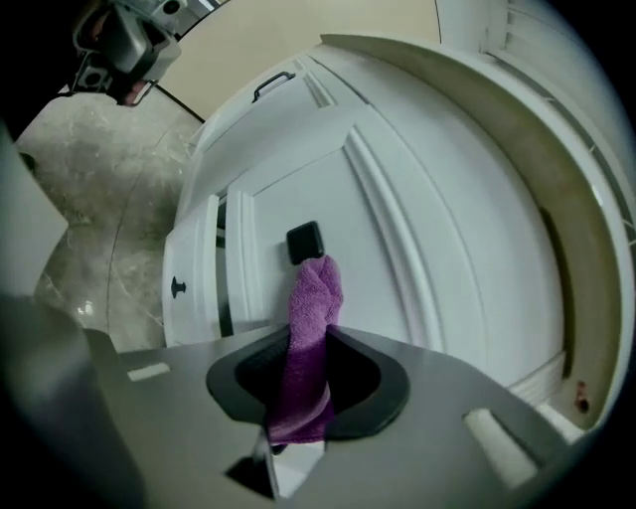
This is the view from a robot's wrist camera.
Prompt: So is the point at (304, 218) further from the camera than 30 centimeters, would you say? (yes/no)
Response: No.

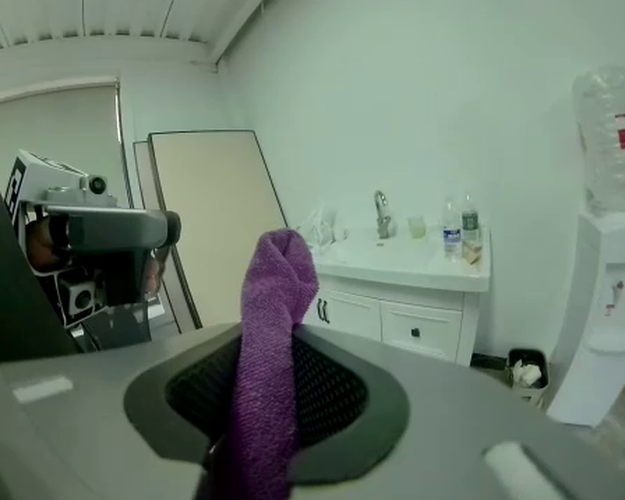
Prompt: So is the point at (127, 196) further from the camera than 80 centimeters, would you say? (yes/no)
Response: Yes.

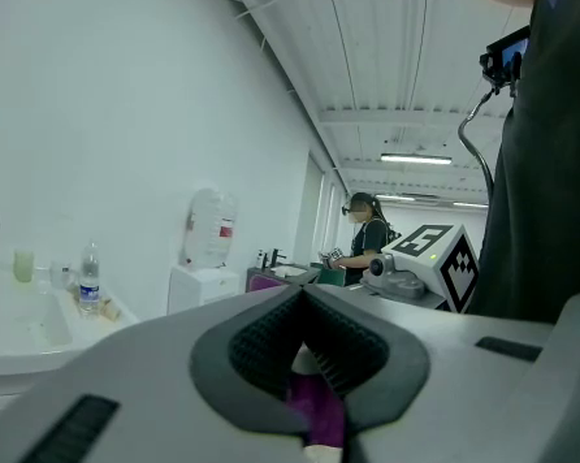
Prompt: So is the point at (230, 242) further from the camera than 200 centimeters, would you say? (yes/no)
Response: No.

